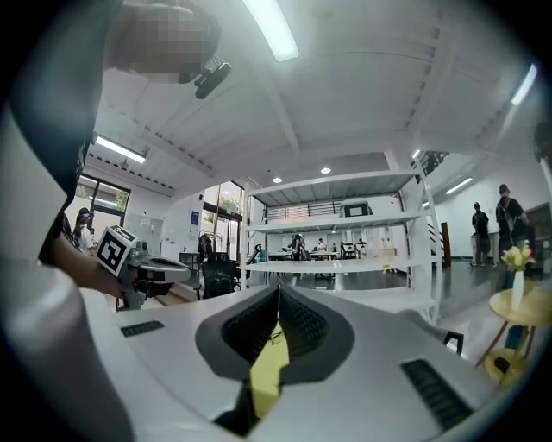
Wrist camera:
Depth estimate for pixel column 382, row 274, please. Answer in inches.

It's 118.1 inches away.

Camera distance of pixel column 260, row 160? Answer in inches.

Roughly 87.9 inches from the viewpoint.

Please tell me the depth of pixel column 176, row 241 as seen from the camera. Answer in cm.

323.1 centimeters or so.

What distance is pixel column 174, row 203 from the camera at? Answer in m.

Estimated at 3.407 meters.

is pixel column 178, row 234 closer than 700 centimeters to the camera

Yes

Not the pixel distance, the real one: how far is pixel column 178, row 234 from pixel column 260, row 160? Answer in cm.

Just about 342.7 centimeters.

